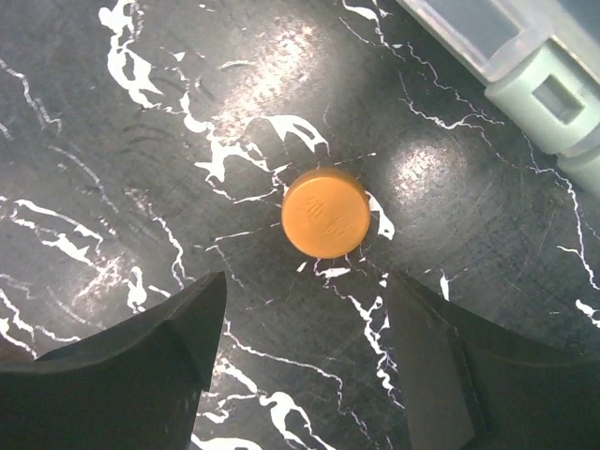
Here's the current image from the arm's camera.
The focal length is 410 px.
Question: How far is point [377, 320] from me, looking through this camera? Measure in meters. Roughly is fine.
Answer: About 0.21 m.

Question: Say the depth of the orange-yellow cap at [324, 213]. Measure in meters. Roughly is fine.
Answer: About 0.18 m.

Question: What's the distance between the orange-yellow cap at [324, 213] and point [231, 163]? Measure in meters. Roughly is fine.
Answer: About 0.05 m.

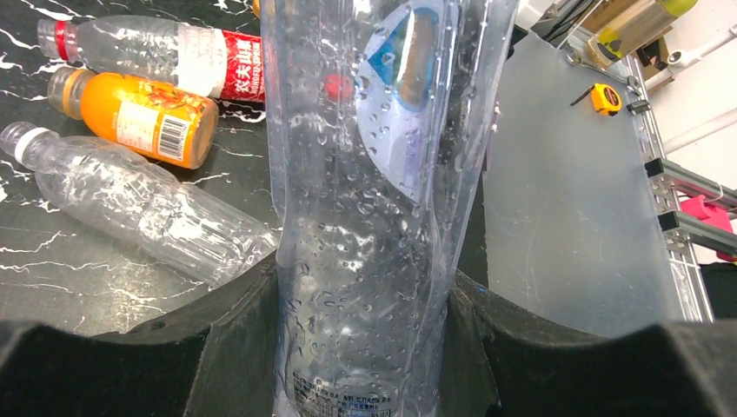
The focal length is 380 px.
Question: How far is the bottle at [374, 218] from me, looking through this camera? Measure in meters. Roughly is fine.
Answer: About 0.08 m.

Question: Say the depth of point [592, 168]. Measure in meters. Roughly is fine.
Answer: About 0.62 m.

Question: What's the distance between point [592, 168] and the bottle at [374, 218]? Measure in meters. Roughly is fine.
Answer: About 0.66 m.

